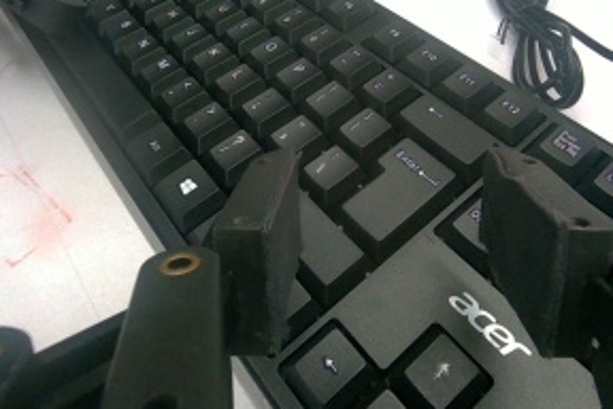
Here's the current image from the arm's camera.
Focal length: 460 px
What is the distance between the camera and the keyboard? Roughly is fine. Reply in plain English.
The depth at the keyboard is 184 mm.
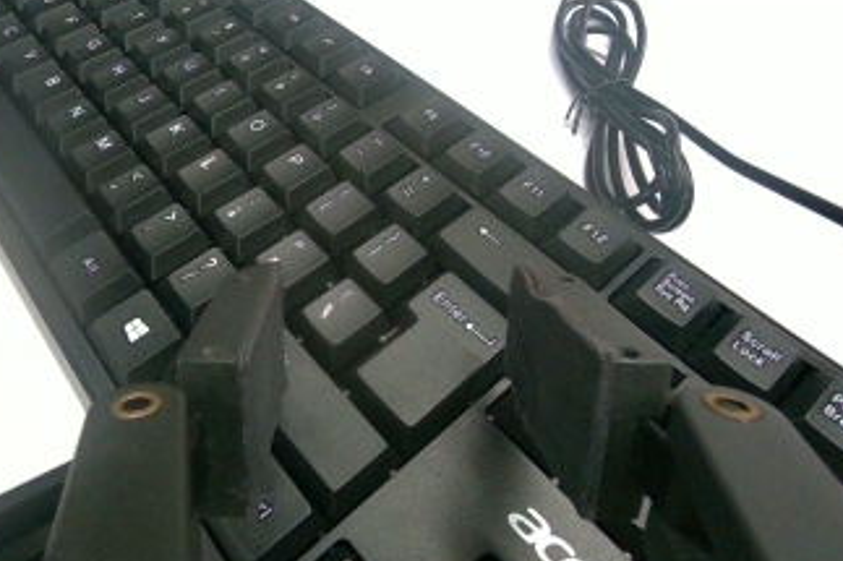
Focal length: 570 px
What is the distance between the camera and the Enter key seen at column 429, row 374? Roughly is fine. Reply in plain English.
The depth at the Enter key seen at column 429, row 374 is 119 mm.
